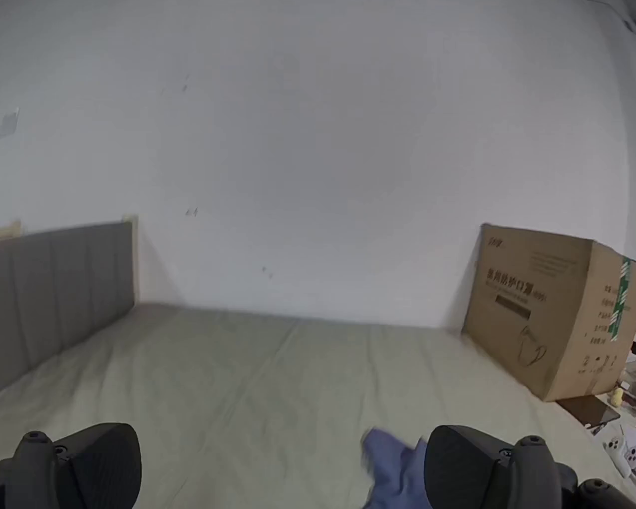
Between point [99, 267] and point [266, 304], the lens is nearest to point [99, 267].
Point [420, 248] and point [266, 304] sit about 67.8 centimetres from each other.
Seen from the camera, point [227, 313] lies at a depth of 106.7 centimetres.
